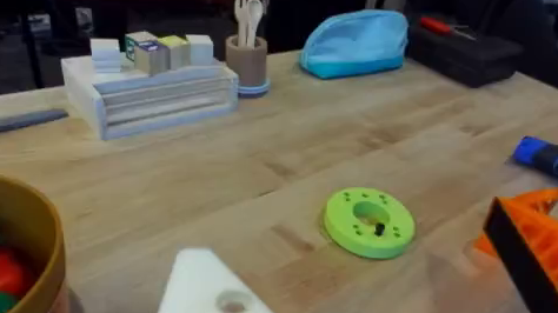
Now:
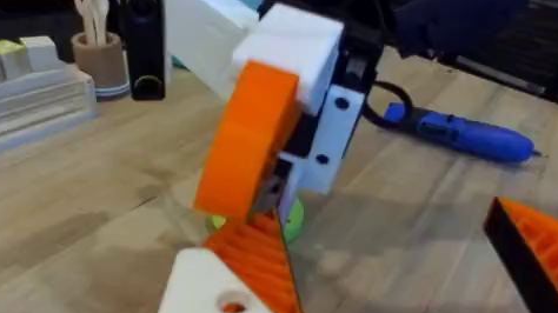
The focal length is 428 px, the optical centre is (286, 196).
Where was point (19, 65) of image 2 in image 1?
[181, 58]
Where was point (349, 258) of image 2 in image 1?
[454, 284]
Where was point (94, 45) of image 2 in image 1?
[244, 47]
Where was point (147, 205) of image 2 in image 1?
[266, 196]
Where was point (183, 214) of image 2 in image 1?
[297, 210]
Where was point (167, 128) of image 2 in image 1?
[294, 130]
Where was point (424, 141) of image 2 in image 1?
[557, 182]
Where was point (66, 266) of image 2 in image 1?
[193, 235]
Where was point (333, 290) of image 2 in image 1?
[433, 312]
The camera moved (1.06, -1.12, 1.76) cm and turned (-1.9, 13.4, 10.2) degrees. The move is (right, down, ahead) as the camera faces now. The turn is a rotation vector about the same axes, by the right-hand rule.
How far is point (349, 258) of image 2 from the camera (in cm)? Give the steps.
Same point in image 1: (454, 284)
Lens distortion: small
Without the rotation = (454, 284) rotated by (1.9, -13.4, -10.2) degrees = (357, 244)
Shift in y = 244 - 258 = -14 px
Pixels from centre = 244 - 196 = 48 px
Depth = (focal length · move down - pixels from centre · move ahead) / shift = (428 · (-1.12) - 48 · 1.76) / (-14) = (-479.36 - 84.48) / (-14) = -563.84 / (-14) = 40.3 cm
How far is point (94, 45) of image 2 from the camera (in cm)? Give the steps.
Same point in image 1: (244, 47)
Lens distortion: small
Without the rotation = (244, 47) rotated by (1.9, -13.4, -10.2) degrees = (108, 41)
Shift in x = 108 - 94 = 14 px
Pixels from centre = 108 - 286 = -178 px
Depth = (focal length · move right - pixels from centre · move ahead) / shift = (428 · 1.06 - (-178) · 1.76) / 14 = (453.68 - (-313.28)) / 14 = 766.96 / 14 = 54.8 cm
